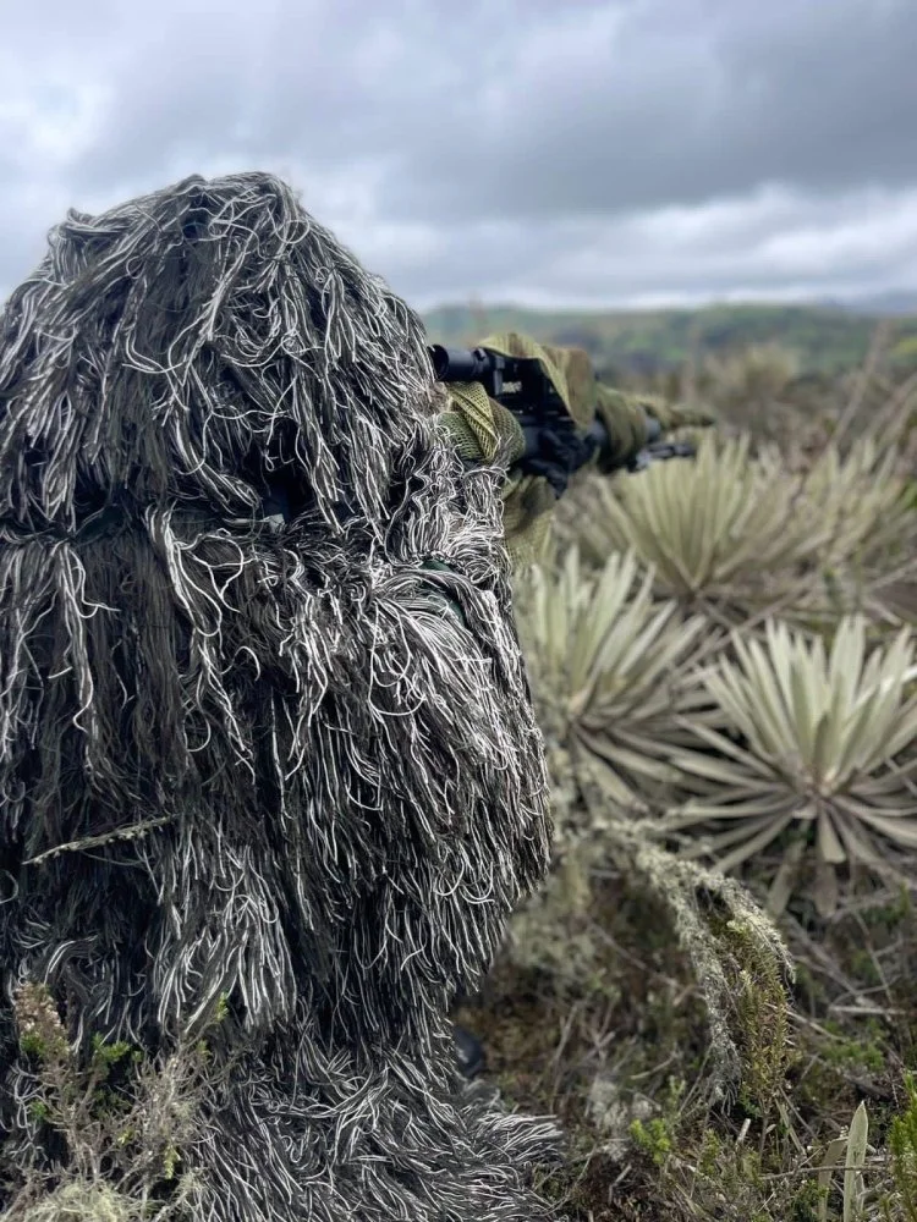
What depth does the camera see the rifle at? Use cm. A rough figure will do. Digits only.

168

